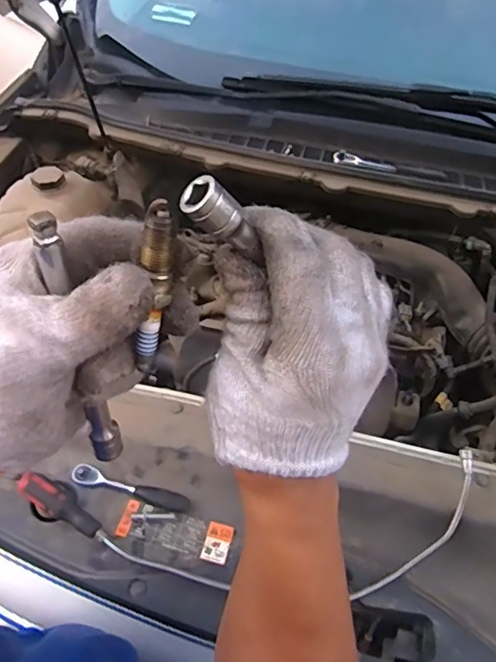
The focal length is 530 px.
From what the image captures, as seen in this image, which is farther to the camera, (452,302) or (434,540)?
(452,302)

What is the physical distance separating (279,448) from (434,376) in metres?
0.781

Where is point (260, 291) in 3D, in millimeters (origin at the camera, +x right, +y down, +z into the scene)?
(6, -18, 239)

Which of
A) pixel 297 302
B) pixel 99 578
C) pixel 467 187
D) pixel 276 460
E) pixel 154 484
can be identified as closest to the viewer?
pixel 297 302

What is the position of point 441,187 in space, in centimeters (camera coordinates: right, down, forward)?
(33.0, -24.4, 90.7)

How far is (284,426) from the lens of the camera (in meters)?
0.230

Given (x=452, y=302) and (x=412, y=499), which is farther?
(x=452, y=302)

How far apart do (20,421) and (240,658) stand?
7.50 inches

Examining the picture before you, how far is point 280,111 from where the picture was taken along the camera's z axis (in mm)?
994

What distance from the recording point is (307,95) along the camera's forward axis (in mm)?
1018

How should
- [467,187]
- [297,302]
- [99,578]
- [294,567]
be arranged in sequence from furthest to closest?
1. [467,187]
2. [99,578]
3. [294,567]
4. [297,302]

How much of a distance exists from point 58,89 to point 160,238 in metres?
1.131

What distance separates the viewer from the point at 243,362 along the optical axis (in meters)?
0.235

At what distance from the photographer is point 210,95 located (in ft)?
3.489

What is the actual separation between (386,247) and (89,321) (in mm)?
879

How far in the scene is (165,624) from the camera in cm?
56.5

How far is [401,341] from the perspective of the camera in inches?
37.30

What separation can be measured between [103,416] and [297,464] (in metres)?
0.114

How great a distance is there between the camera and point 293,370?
0.726 ft

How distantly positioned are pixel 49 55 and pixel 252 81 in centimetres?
47.3

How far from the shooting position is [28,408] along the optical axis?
222 millimetres

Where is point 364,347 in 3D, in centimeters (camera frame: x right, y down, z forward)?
(5.1, 0.7, 23.3)

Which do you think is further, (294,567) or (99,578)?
(99,578)
